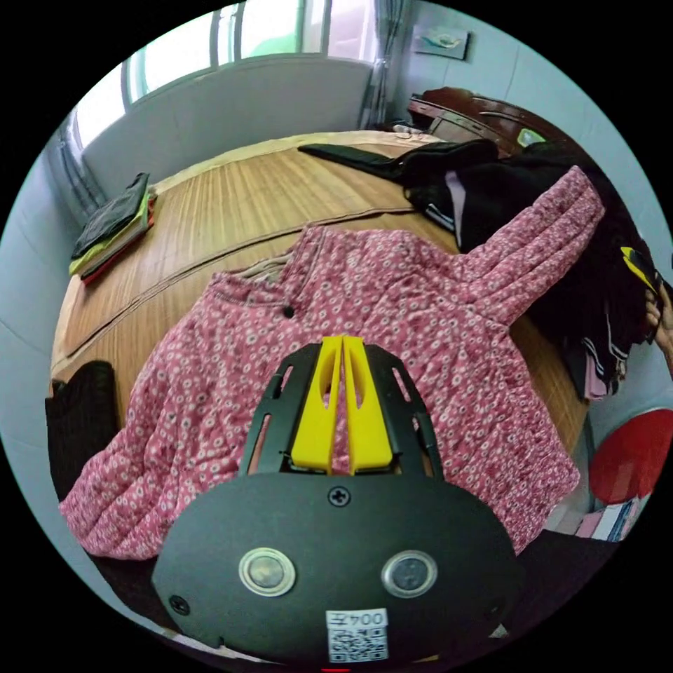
From the camera's viewpoint, is the spot at (374, 456) closer in than the spot at (237, 395)? Yes or no?
Answer: yes
If you measured from the camera, how much farther would the spot at (222, 232) be than the spot at (374, 394) (inches)? Tell me briefly.
Answer: Close to 9.1 in.
Could you figure out which of the spot at (205, 186) and the spot at (174, 241) is farther away? Answer in a sentence.
Answer: That would be the spot at (205, 186).
Depth to the spot at (439, 327), please. Report lengths in inches. Tell me briefly.
Answer: Somewhere near 9.4 in.
Estimate the real-world distance between the spot at (374, 456) and the spot at (174, 241). Report lengths in inches. Tell me briefly.
Answer: approx 20.2 in
What distance is there between the spot at (374, 394) and the spot at (205, 186) (inches)? Tell me briefly.
Answer: Approximately 28.9 in.
